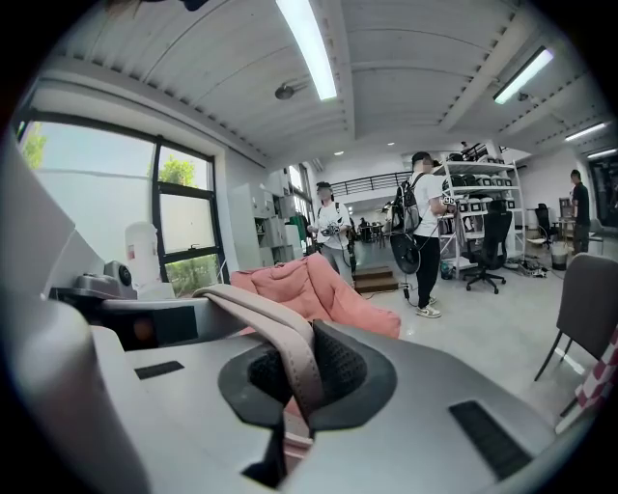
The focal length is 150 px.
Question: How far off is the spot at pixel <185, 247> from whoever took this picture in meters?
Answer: about 1.55 m

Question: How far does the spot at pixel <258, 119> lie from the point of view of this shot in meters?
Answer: about 1.73 m

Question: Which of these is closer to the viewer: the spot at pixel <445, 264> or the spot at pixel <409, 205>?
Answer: the spot at pixel <409, 205>

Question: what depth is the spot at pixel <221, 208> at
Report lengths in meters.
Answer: about 2.00 m

